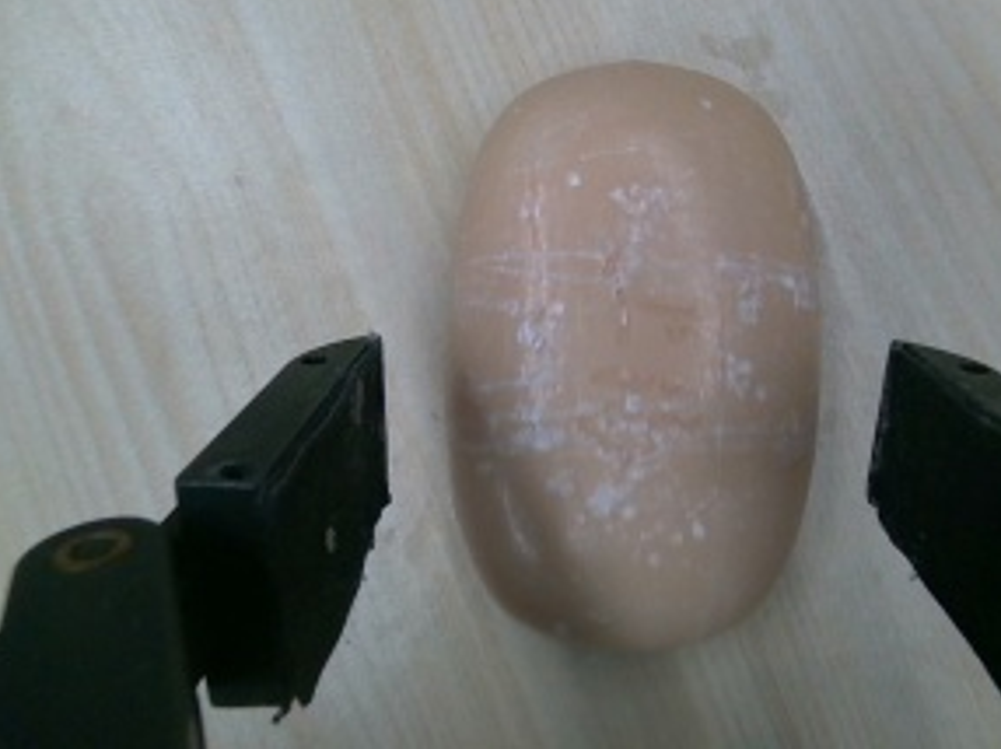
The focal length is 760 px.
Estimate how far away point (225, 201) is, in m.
0.135
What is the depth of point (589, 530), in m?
0.107
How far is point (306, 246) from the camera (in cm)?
13.5
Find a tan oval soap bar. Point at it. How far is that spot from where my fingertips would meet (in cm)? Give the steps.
Where the fingertips would meet: pixel (615, 372), depth: about 11.2 cm
Tan oval soap bar: pixel (635, 306), depth: about 10.8 cm
Forward = object depth - fingertip depth = 10.8 - 11.2 = -0.4 cm
Right of the fingertips: about 0.3 cm
Down from the fingertips: about -1.0 cm
Straight-line distance = sqrt(forward^2 + right^2 + down^2) = sqrt((-0.4)^2 + 0.3^2 + (-1.0)^2) = 1.1 cm
